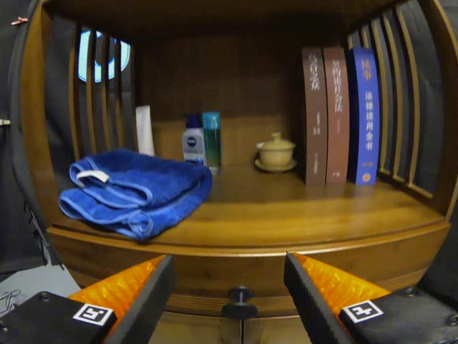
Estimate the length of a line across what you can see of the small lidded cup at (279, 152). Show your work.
Real size ≈ 7.2 cm
Edges: (256, 152), (293, 152)
Size in pixels = 293 - 256 = 37 px
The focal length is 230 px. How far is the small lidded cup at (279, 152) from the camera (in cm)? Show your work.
Distance = focal length * real size / size in pixels = 230 * 7.2 / 37 = 44.8 cm
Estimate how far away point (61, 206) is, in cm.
25.6
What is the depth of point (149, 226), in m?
0.220
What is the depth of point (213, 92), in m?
0.523
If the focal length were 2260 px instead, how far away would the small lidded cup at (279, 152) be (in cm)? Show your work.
Distance = focal length * real size / size in pixels = 2260 * 7.2 / 37 = 439.8 cm
